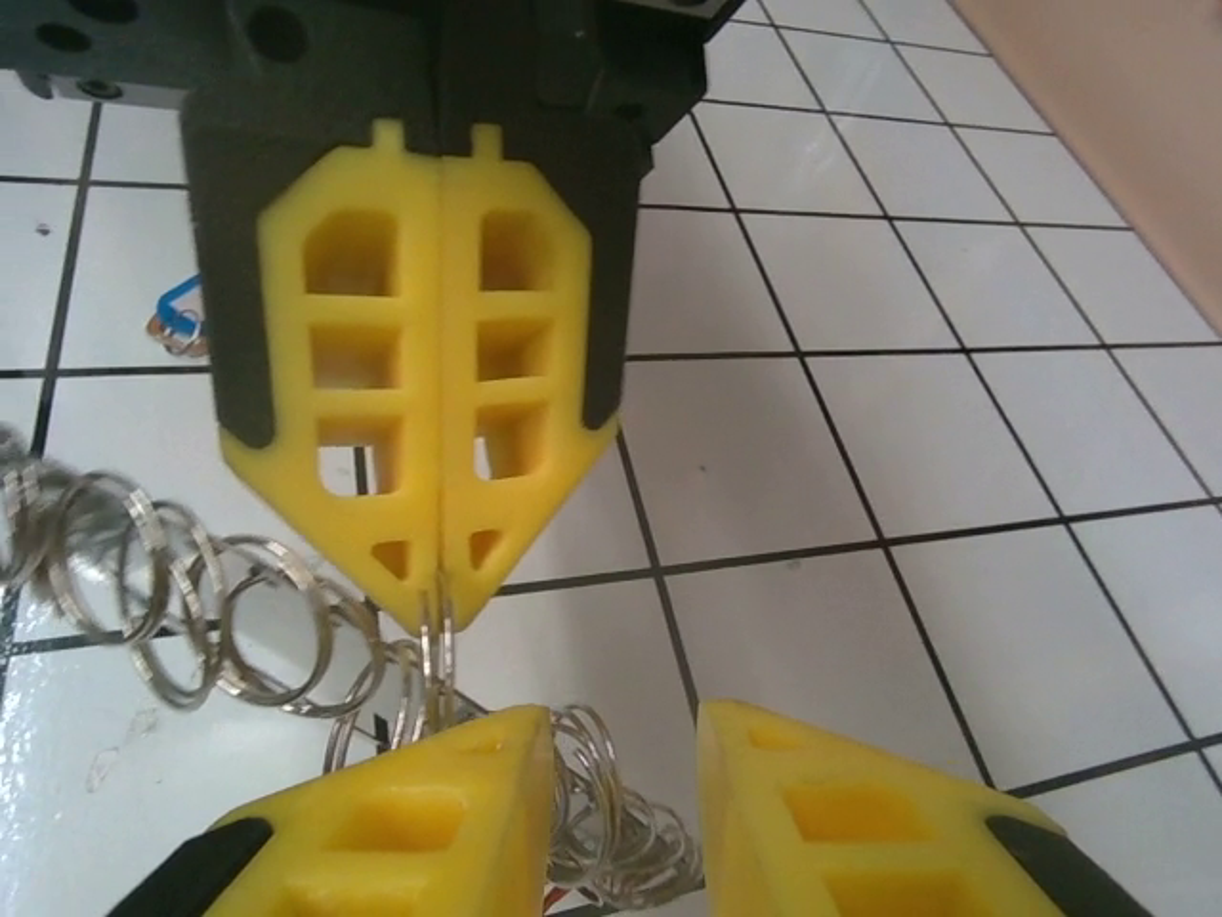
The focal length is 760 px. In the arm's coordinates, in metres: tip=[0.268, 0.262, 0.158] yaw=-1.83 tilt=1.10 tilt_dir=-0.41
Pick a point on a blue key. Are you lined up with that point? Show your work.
Blue key: at (178, 318)
Going straight down, the gripper lands at: (479, 888)
Offset right in the image ≈ -0.131 m
Offset up in the image ≈ 0.183 m
Image right, in the arm's axes = (cos(yaw), sin(yaw)) = (cos(-1.83), sin(-1.83)) = (-0.256, -0.967)
Image up, in the arm's axes = (-sin(yaw), cos(yaw)) = (0.967, -0.256)
Move = offset right * image right + offset up * image up = -0.131 * (-0.256, -0.967) + 0.183 * (0.967, -0.256) = (0.210, 0.080) m
Goal = tip + move = (0.268, 0.262) + (0.210, 0.080) = (0.478, 0.342) m
Length of the move = sqrt(0.210^2 + 0.080^2) = 0.225 m
Lined up (within 0.02 m)? 0.225 >= 0.02, so no
